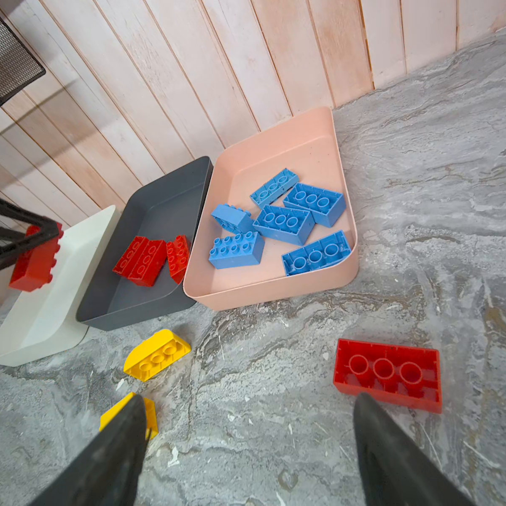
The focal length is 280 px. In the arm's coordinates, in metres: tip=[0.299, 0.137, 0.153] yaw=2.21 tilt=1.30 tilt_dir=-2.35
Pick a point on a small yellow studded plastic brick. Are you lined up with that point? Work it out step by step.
Small yellow studded plastic brick: at (165, 346)
Spot straight below the gripper: (351, 476)
Gap right in the picture ≈ -0.155 m
Gap up in the picture ≈ 0.110 m
Picture right, in the arm's axes = (cos(yaw), sin(yaw)) = (cos(2.21), sin(2.21)) = (-0.597, 0.803)
Picture up, in the arm's axes = (-sin(yaw), cos(yaw)) = (-0.803, -0.597)
Move = gap right · picture right + gap up · picture up = -0.155 · (-0.597, 0.803) + 0.110 · (-0.803, -0.597) = (0.004, -0.190) m
New position = tip + move = (0.299, 0.137) + (0.004, -0.190) = (0.303, -0.053) m
Length of the move = √(0.004² + (-0.190)²) = 0.190 m
Lined up (within 0.02 m)? 0.190 ≥ 0.02, so no
